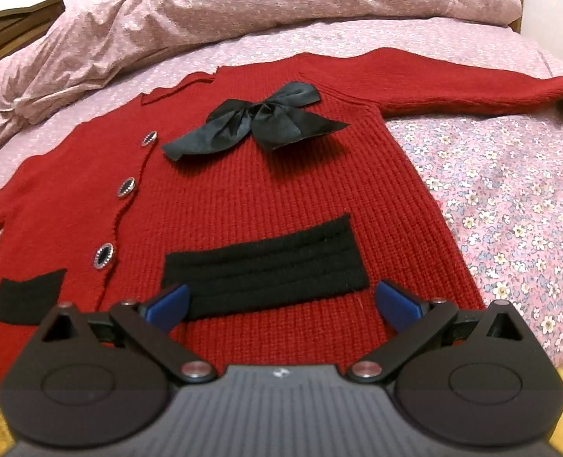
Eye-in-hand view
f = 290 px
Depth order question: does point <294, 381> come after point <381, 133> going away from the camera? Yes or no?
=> no
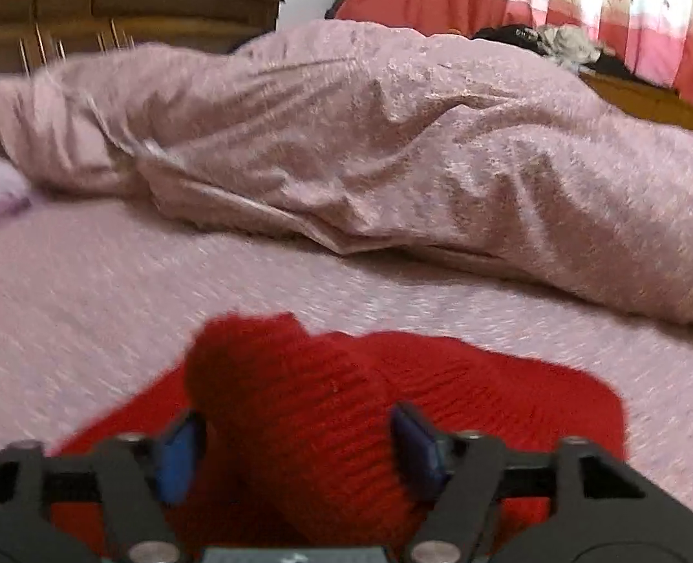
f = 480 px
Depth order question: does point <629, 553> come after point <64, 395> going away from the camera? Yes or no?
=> no
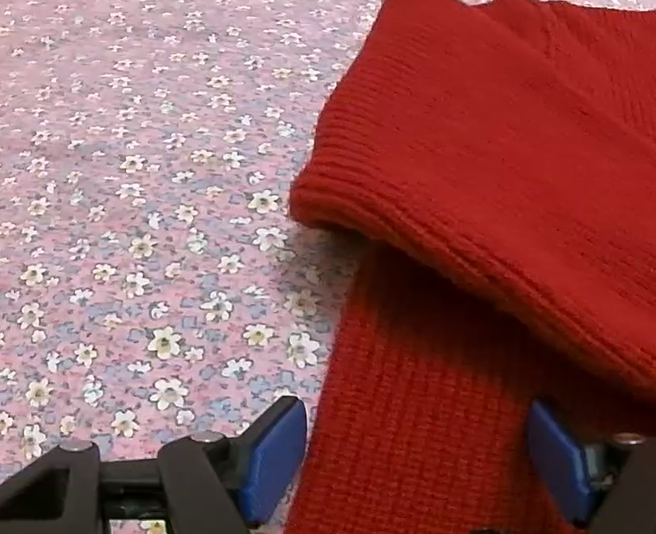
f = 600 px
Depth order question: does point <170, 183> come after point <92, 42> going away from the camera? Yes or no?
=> no
